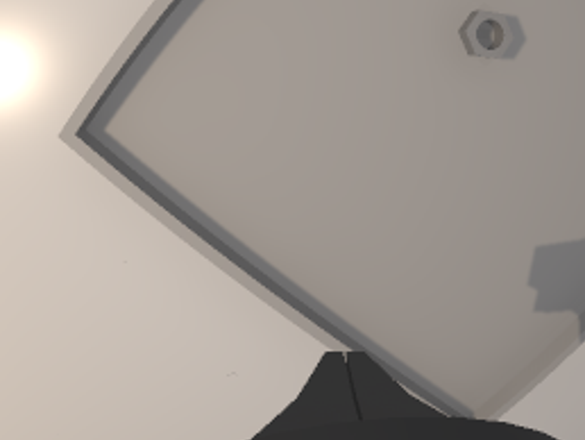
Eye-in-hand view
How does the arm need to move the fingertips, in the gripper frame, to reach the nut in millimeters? right: 60 mm, up: 80 mm and forward: 78 mm
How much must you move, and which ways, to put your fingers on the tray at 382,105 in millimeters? right: 19 mm, up: 51 mm and forward: 82 mm
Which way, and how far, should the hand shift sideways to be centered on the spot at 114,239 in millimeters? left: 85 mm
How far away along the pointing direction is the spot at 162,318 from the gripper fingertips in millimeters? about 82 mm
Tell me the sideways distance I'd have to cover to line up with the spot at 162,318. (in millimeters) left: 69 mm
